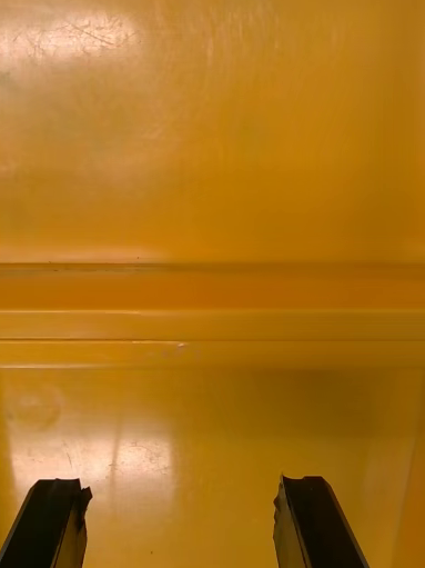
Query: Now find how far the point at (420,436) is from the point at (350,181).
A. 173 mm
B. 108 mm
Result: A.
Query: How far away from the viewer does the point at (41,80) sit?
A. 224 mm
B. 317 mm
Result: A.
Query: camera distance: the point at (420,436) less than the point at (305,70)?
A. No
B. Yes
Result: A.
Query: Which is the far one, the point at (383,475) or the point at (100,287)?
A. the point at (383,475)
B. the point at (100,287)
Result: A.
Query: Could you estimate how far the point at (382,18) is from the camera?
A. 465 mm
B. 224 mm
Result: B.
